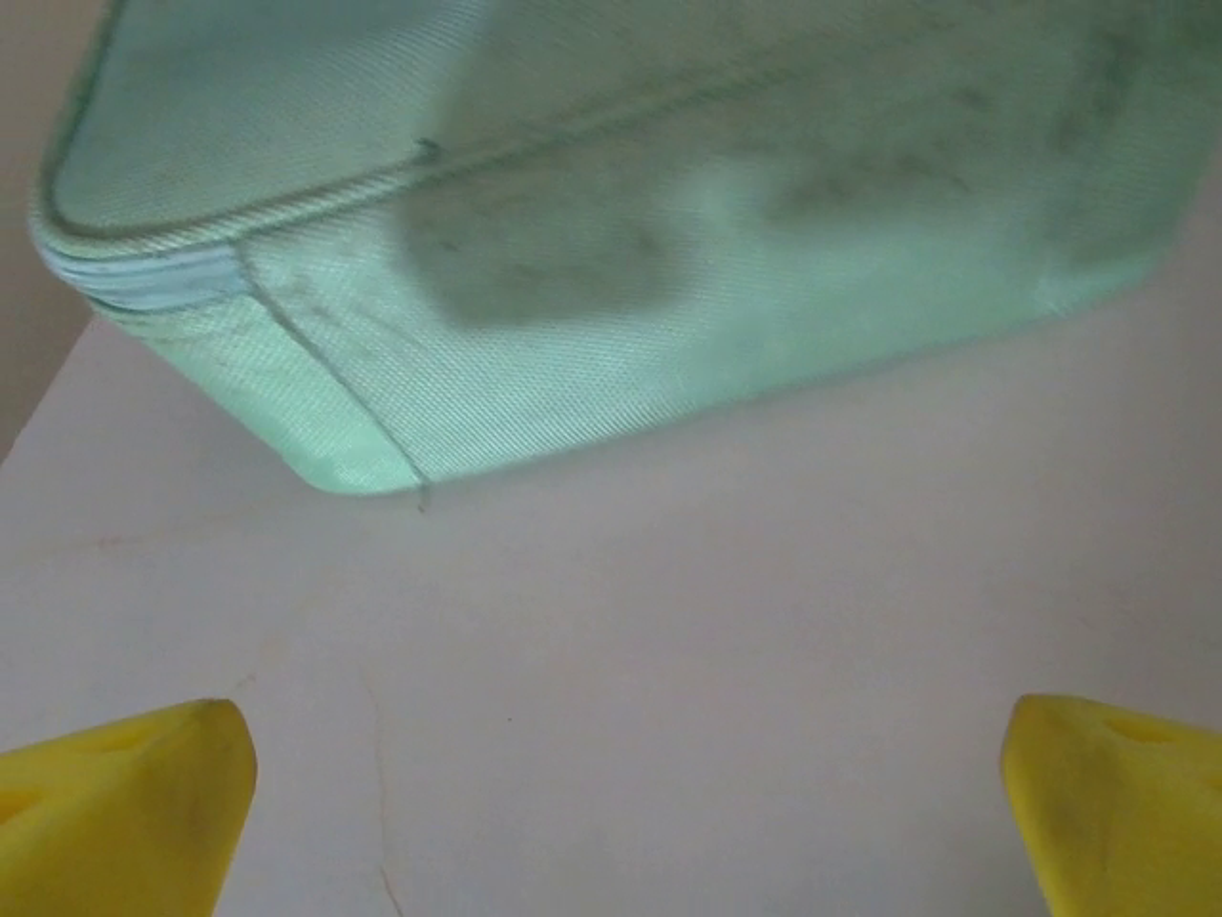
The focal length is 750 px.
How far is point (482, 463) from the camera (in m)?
0.191
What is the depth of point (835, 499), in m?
0.173
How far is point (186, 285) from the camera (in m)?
0.140
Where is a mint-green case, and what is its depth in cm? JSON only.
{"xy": [631, 230], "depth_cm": 13.7}
